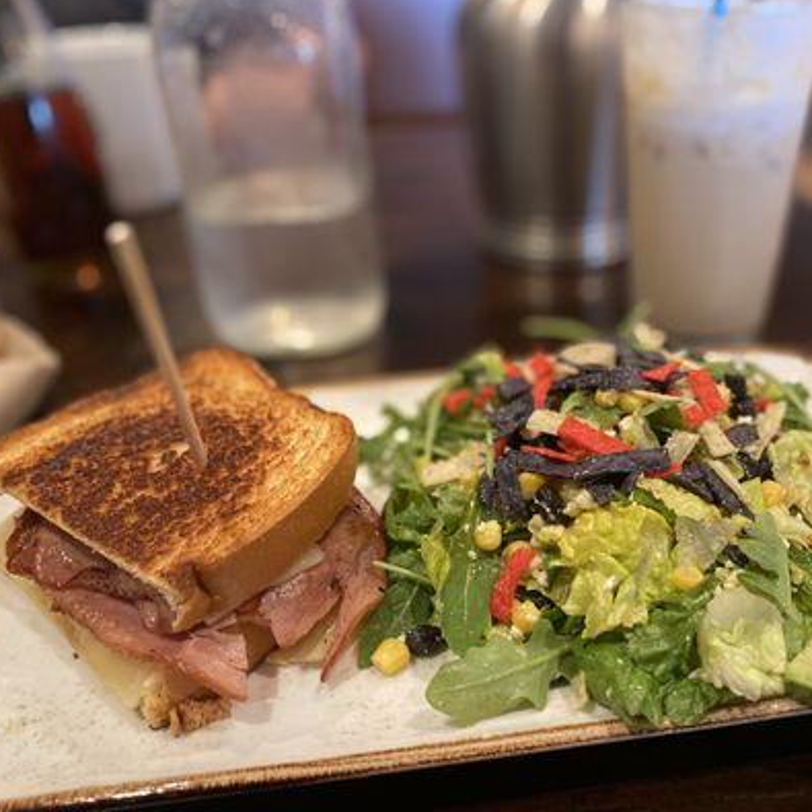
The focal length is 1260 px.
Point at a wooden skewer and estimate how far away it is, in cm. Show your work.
Position in the image: (153, 325)
Endpoints: (116, 223), (204, 467)
Size in the image = √((204 − 116)² + (467 − 223)²) = 259 px
True size ≈ 6.8 cm
Depth = focal length × true size / size in the image = 1260 × 6.8 / 259 = 33.1 cm
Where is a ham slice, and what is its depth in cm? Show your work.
Position in the image: (210, 646)
Endpoints: (9, 568), (379, 597)
Size in the image = √((379 − 9)² + (597 − 568)²) = 371 px
True size ≈ 11.2 cm
Depth = focal length × true size / size in the image = 1260 × 11.2 / 371 = 38.0 cm
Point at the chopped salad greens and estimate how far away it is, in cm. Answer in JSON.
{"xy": [640, 537], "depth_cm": 38.1}
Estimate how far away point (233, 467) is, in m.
0.403
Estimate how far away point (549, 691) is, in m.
0.361
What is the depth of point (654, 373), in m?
0.429
